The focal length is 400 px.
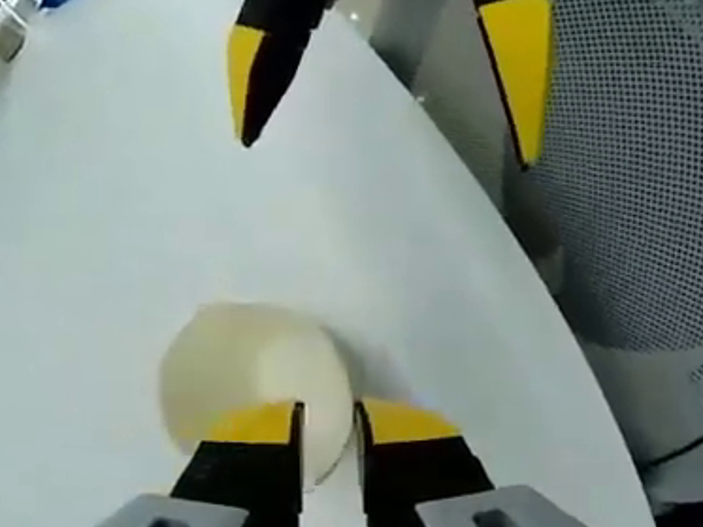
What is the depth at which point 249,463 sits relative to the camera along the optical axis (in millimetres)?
76

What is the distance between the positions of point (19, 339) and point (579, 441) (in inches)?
18.84

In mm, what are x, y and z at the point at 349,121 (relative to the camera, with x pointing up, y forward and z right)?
(104, 281, -1)

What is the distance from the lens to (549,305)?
0.233 meters

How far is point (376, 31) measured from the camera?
288 millimetres

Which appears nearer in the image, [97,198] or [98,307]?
[98,307]

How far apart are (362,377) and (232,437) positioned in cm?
16.3

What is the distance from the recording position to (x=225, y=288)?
268 millimetres

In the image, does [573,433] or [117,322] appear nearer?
[573,433]

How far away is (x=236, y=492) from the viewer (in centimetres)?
6.6

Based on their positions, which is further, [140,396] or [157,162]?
[157,162]

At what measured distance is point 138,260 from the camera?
28.4cm

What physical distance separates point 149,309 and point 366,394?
0.170m

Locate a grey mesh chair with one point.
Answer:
(694,232)

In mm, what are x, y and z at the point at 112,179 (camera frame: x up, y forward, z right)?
(71, 307, -215)

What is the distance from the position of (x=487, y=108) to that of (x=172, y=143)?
10.25 inches

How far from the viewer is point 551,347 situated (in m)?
0.228

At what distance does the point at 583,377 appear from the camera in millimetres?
220
